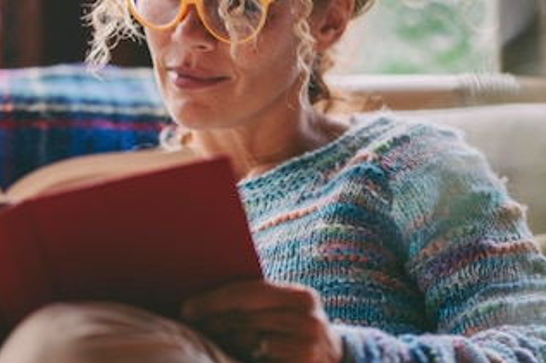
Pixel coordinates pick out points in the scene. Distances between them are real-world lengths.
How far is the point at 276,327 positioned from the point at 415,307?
1.12 feet

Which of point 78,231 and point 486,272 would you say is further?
point 486,272

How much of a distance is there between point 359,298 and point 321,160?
20cm

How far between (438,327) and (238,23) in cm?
39

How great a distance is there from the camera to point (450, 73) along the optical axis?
2207mm

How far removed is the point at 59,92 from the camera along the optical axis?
164 centimetres

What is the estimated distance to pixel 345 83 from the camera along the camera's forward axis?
66.9 inches

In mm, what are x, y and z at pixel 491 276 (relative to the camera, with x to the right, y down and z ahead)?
(217, 94, 1162)

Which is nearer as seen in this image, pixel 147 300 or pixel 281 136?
pixel 147 300

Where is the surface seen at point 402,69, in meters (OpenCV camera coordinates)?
(0.24, -0.21, 2.21)

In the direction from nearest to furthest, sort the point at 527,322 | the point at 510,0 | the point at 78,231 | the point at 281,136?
the point at 78,231 → the point at 527,322 → the point at 281,136 → the point at 510,0

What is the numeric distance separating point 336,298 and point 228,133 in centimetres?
30

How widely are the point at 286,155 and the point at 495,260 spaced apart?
33 centimetres

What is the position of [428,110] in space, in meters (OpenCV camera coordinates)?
(0.23, -0.10, 1.72)

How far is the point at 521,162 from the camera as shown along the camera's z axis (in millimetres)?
1472

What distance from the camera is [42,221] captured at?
33.5 inches

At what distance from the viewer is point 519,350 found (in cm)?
108

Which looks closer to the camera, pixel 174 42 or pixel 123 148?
pixel 174 42

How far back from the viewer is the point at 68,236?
86cm

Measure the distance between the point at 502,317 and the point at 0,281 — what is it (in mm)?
495

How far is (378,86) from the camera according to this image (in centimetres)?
175

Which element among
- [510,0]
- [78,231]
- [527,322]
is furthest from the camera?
[510,0]

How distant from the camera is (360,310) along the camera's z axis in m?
1.20
